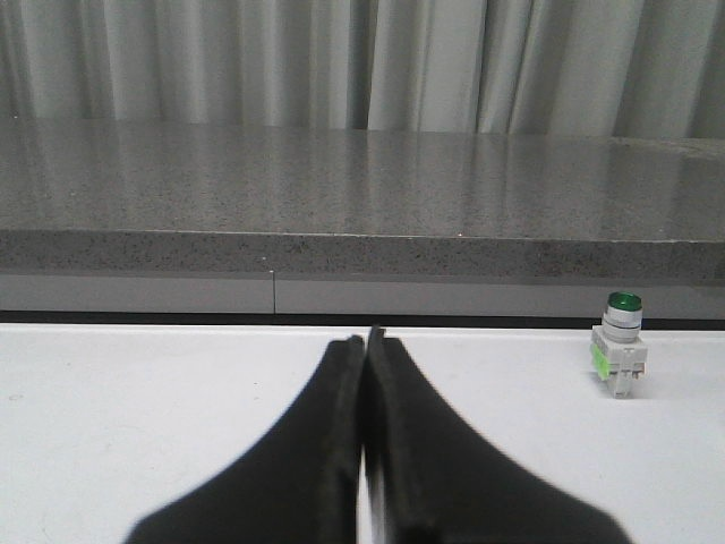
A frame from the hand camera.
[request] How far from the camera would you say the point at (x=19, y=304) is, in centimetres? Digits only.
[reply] 54.1
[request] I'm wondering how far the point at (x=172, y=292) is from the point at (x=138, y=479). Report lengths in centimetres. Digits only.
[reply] 21.3
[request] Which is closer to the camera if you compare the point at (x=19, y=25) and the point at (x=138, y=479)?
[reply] point at (x=138, y=479)
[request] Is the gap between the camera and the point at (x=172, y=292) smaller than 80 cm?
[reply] yes
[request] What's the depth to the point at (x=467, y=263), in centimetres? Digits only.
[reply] 52.6
